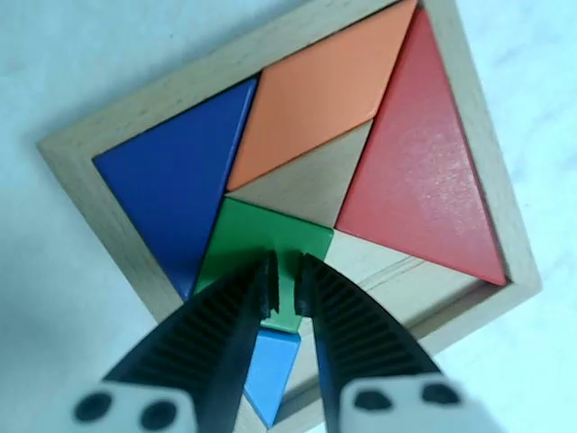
Which is at a greater distance from the camera, the small light blue triangle @ (271, 365) or the square wooden tray @ (82, 149)?
=> The small light blue triangle.
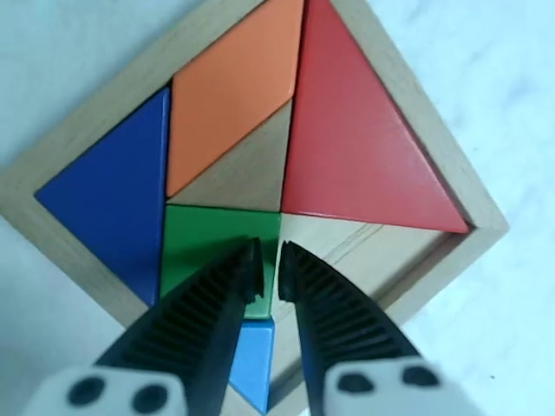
Which is at a greater distance from the camera, the green square @ (204, 235) or the tray @ (486, 227)?
=> The tray.
